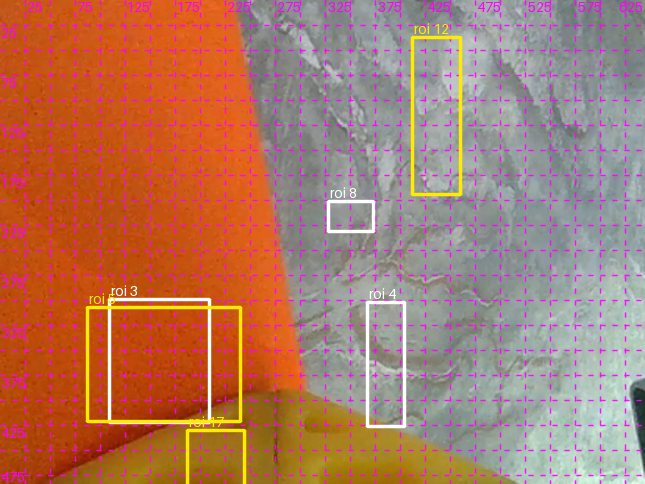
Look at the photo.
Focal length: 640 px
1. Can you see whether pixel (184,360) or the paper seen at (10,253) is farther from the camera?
Pixel (184,360)
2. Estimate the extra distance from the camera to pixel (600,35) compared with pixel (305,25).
119 millimeters
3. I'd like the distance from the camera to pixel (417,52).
123 millimeters
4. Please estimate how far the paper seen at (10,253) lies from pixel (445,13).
100 millimeters
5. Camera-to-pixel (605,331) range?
273 millimeters
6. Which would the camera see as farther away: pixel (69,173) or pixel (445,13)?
Pixel (445,13)
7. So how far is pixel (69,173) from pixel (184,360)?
29 millimeters
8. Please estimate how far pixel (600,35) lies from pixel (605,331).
122 millimeters
